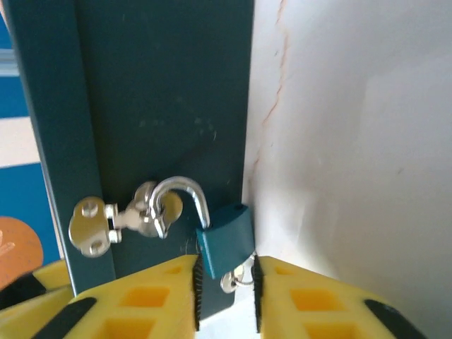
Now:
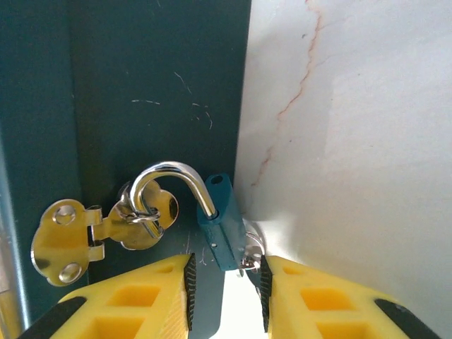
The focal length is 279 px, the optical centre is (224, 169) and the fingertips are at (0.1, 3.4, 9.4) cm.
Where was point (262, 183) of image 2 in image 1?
[255, 180]
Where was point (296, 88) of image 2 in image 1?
[273, 100]
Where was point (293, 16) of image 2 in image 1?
[268, 36]
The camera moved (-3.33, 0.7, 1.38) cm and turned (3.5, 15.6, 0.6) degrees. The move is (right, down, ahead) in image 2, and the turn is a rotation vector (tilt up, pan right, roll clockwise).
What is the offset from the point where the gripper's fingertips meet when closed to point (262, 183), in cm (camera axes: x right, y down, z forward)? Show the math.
In image 1: (255, 180)
Lens distortion: small
With the camera's turn undone = (255, 180) rotated by (-3.5, -15.6, -0.6) degrees = (179, 197)
Disparity in x = 179 - 262 = -83 px
Pixels from centre = 179 - 224 = -45 px
Depth = (focal length * move right - pixels from centre * move ahead) / disparity = (279 * (-3.33) - (-45) * 1.38) / (-83) = (-929.07 - (-62.1)) / (-83) = -866.97 / (-83) = 10.4 cm
Right of the camera = (x - centre x) * depth / focal length = (262 - 224) * 10.4 / 279 = 1.4 cm
Down from the camera = (y - centre y) * depth / focal length = (183 - 169) * 10.4 / 279 = 0.5 cm
Offset = (right, down, depth) - fingertips = (1.4, 0.5, 10.4) - (0.1, 3.4, 9.4) = (1.3, -2.9, 1.0) cm
If I closed now, would that point be between the fingertips? no
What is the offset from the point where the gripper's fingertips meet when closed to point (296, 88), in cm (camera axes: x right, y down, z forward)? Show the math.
In image 1: (273, 100)
Lens distortion: small
With the camera's turn undone = (273, 100) rotated by (-3.5, -15.6, -0.6) degrees = (196, 118)
Disparity in x = 196 - 296 = -100 px
Pixels from centre = 196 - 224 = -28 px
Depth = (focal length * move right - pixels from centre * move ahead) / disparity = (279 * (-3.33) - (-28) * 1.38) / (-100) = (-929.07 - (-38.64)) / (-100) = -890.43 / (-100) = 8.9 cm
Right of the camera = (x - centre x) * depth / focal length = (296 - 224) * 8.9 / 279 = 2.3 cm
Down from the camera = (y - centre y) * depth / focal length = (88 - 169) * 8.9 / 279 = -2.6 cm
Offset = (right, down, depth) - fingertips = (2.3, -2.6, 8.9) - (0.1, 3.4, 9.4) = (2.2, -6.0, -0.5) cm
If I closed now, would that point be between the fingertips? no
